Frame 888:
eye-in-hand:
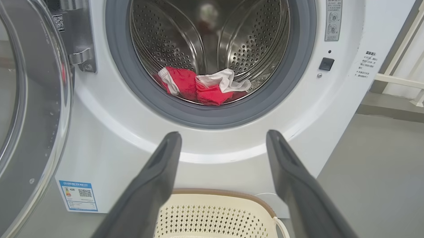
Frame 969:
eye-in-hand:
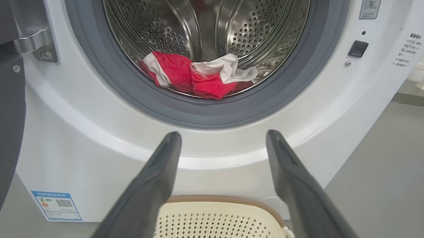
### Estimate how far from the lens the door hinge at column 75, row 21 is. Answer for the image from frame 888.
It's 29.4 cm away.

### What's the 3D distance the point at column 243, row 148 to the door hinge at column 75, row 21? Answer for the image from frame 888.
The distance is about 37.3 cm.

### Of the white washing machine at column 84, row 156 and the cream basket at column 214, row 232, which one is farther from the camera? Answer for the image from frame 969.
The cream basket is more distant.

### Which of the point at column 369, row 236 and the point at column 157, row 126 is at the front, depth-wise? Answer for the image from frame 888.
Going with the point at column 157, row 126.

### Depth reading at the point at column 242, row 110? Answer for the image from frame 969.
The camera is 37.0 cm from the point at column 242, row 110.

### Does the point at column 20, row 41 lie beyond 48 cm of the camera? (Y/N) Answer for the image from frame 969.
N

